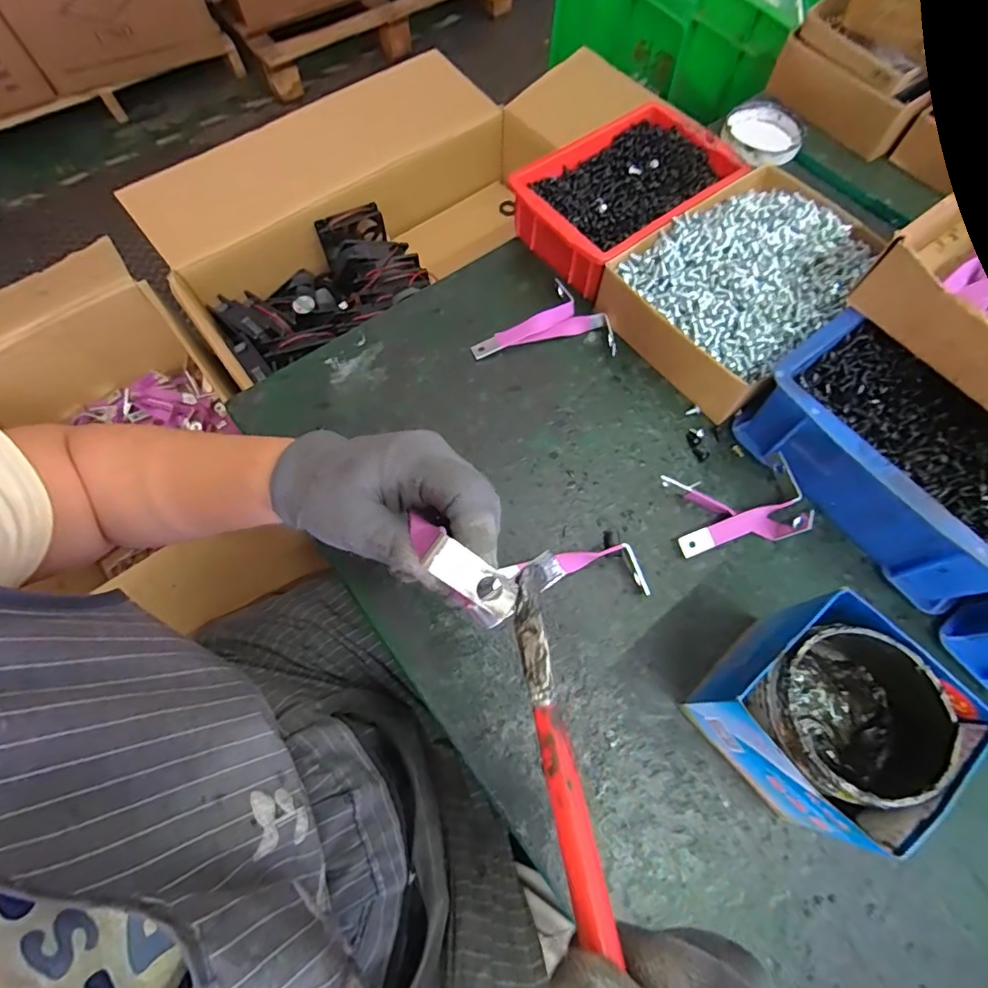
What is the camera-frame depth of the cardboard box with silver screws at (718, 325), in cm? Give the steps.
Edge pixels: (647, 363), (819, 192)
True size across the line of sight ≈ 21.1 cm
Apparent size = √((819 - 647)² + (363 - 192)²) = 243 px
Focal length ≈ 500 px
Distance from the camera = focal length · true size / apparent size = 500 · 21.1 / 243 = 43.4 cm
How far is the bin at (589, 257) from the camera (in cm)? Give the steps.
Edge pixels: (532, 251), (693, 119)
True size across the line of sight ≈ 20.0 cm
Apparent size = √((693 - 532)² + (251 - 119)²) = 208 px
Distance from the camera = focal length · true size / apparent size = 500 · 20.0 / 208 = 48.1 cm
